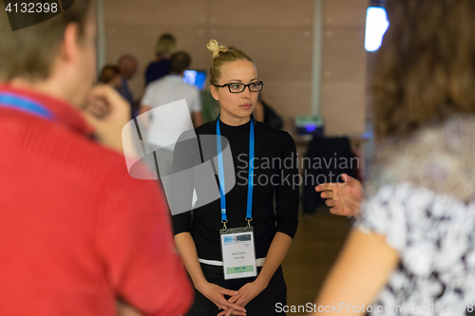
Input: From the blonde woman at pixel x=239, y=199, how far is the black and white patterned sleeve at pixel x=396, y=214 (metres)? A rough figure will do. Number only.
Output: 0.7
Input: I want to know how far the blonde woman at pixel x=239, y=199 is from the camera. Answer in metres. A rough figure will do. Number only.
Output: 1.8
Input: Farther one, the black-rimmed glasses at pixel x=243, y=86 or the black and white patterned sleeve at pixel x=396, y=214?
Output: black-rimmed glasses
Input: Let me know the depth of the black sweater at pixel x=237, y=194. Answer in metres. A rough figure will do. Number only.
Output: 1.8
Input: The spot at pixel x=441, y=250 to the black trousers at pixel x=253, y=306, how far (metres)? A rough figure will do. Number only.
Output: 0.7
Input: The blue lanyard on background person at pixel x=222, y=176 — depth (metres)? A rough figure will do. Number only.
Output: 1.8
